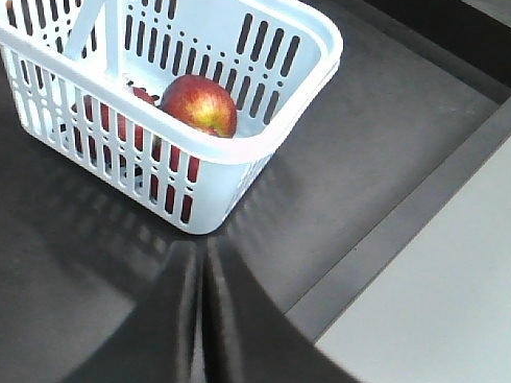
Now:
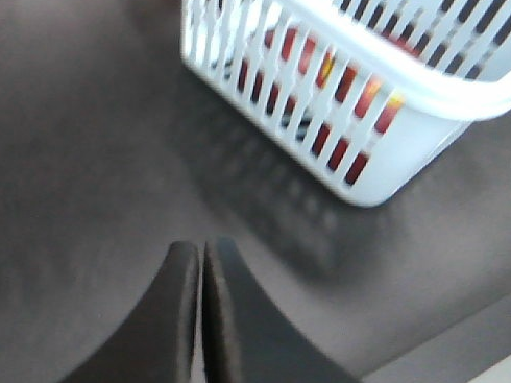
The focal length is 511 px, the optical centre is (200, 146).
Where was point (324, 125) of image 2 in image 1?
[153, 177]
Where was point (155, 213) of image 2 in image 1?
[17, 290]
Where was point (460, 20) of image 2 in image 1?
[253, 59]
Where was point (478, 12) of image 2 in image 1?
[264, 51]
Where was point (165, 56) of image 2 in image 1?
[7, 127]
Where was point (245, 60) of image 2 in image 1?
[76, 126]
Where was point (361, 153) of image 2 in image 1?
[185, 197]
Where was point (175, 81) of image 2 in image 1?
[19, 154]
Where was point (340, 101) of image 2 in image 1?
[157, 160]
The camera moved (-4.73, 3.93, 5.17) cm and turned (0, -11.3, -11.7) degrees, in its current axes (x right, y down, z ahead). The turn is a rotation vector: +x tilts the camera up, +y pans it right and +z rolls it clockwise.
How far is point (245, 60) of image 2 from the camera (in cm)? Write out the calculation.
In image 1: (76, 126)
Lens distortion: small
Without the rotation = (76, 126) rotated by (0, 11.3, 11.7) degrees = (185, 113)
Disparity in x = 185 − 245 = -60 px
Pixels from centre = 185 − 200 = -15 px
Depth = (focal length × move right − pixels from centre × move ahead) ÷ disparity = (511 × (-4.73) − (-15) × 5.17) ÷ (-60) = (-2417.03 − (-77.55)) ÷ (-60) = -2339.48 ÷ (-60) = 39.0 cm
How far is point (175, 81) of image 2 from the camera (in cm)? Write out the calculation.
In image 1: (19, 154)
Lens distortion: small
Without the rotation = (19, 154) rotated by (0, 11.3, 11.7) degrees = (128, 128)
Disparity in x = 128 − 175 = -47 px
Pixels from centre = 128 − 200 = -72 px
Depth = (focal length × move right − pixels from centre × move ahead) ÷ disparity = (511 × (-4.73) − (-72) × 5.17) ÷ (-47) = (-2417.03 − (-372.24)) ÷ (-47) = -2044.79 ÷ (-47) = 43.5 cm
